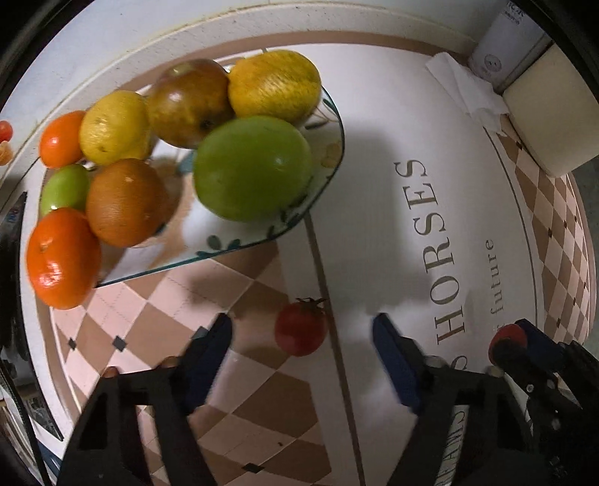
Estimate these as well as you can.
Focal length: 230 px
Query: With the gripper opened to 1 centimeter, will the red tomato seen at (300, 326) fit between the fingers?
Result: no
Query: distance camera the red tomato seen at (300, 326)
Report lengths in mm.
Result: 112
